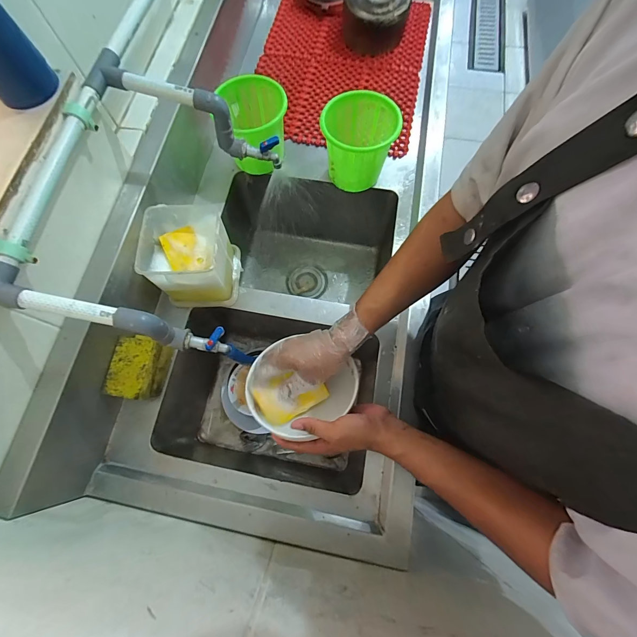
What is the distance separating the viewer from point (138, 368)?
0.560 m

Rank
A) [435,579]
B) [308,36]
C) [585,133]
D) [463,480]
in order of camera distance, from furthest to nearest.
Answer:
[308,36] > [435,579] > [463,480] > [585,133]

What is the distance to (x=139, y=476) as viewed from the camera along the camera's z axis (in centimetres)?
57.9

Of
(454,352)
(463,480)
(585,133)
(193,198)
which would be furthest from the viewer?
(193,198)

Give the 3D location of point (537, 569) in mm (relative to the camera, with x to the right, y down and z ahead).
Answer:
(219, 252, 336)

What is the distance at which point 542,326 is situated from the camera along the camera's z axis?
0.780 ft

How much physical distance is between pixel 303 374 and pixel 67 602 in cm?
32.6

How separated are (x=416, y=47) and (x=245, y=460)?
1228 millimetres

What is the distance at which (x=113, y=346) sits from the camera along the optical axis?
578 mm

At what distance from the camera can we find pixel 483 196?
1.197ft

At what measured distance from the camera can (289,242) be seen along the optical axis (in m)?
1.038

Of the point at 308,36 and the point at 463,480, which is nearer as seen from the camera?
the point at 463,480

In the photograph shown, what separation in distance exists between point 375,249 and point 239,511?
78.5 cm

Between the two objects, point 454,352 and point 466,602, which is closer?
point 454,352

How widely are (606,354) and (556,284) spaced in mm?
54

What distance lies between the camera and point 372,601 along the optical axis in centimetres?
41.3

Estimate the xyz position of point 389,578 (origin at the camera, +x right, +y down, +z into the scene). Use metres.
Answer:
(0.107, 0.395, 0.500)

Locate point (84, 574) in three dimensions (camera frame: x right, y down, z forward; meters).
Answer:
(-0.248, 0.271, 0.335)

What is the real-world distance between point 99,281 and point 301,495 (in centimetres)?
50.6

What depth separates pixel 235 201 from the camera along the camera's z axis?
840 millimetres

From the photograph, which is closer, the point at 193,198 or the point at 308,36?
the point at 193,198

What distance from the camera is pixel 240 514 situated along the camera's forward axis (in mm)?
556

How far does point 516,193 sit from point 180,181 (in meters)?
0.708
